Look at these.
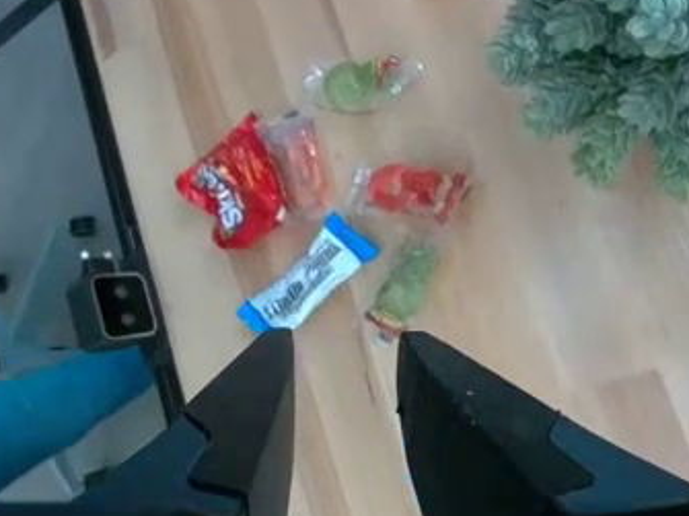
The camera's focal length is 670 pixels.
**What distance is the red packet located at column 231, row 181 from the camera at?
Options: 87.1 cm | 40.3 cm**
40.3 cm

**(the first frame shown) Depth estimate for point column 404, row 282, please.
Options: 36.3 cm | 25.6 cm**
36.3 cm

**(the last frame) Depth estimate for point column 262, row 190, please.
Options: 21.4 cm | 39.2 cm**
39.2 cm

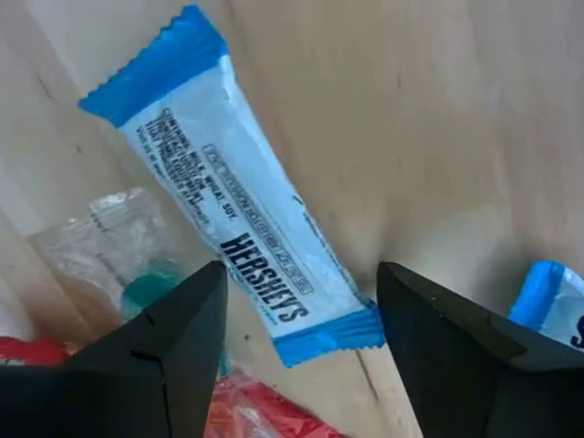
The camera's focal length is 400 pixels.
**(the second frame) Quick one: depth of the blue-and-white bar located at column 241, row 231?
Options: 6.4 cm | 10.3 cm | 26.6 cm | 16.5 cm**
10.3 cm

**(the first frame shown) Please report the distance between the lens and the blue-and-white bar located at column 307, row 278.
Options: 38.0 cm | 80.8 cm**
38.0 cm

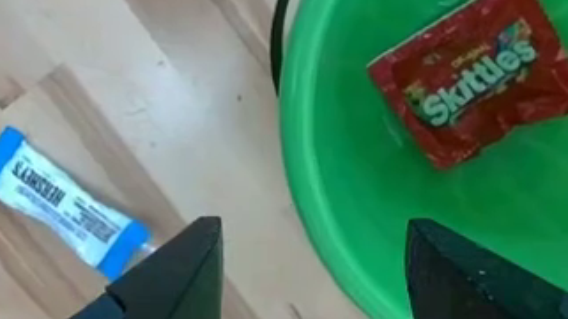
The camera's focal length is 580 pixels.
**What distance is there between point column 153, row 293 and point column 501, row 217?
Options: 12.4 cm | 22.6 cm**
22.6 cm

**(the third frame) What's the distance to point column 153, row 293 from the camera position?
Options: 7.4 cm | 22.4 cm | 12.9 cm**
7.4 cm

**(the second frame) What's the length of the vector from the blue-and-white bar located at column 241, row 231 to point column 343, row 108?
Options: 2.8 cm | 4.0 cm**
4.0 cm

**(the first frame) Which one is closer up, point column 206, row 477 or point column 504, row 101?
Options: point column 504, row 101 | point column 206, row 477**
point column 206, row 477

